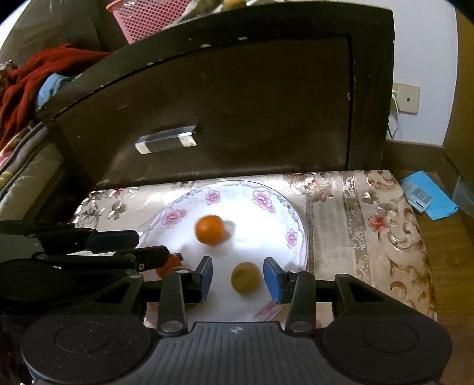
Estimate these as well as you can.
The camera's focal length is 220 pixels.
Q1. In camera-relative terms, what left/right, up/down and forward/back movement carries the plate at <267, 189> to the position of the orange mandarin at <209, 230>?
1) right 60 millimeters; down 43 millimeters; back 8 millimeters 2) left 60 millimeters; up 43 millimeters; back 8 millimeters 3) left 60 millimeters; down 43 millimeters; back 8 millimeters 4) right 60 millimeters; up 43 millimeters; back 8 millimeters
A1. 3

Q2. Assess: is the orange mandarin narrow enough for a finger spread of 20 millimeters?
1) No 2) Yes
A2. 1

